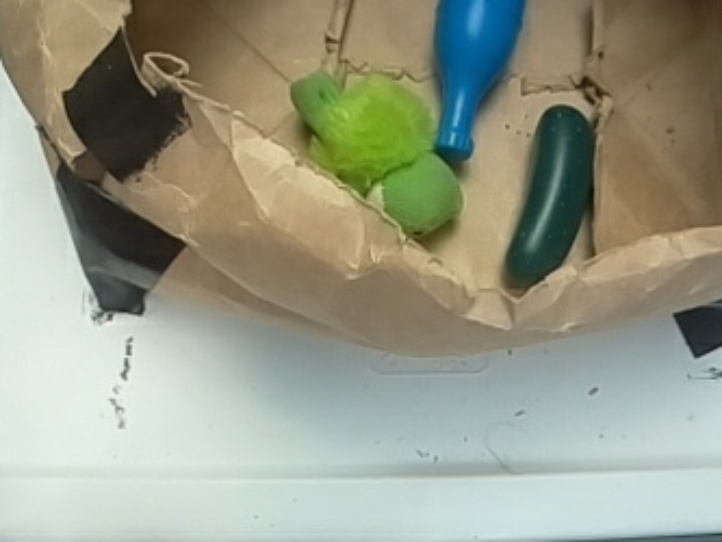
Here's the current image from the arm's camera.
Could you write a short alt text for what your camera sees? A crumpled brown paper container on a white surface holds a few green and blue items.
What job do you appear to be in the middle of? It looks like I'm putting small objects into a paper container or taking them out, though one frame can't show which.
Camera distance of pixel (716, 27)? 11.6 inches
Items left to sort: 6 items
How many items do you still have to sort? 6 items
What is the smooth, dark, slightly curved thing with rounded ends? It looks like a toy pickle or cucumber.
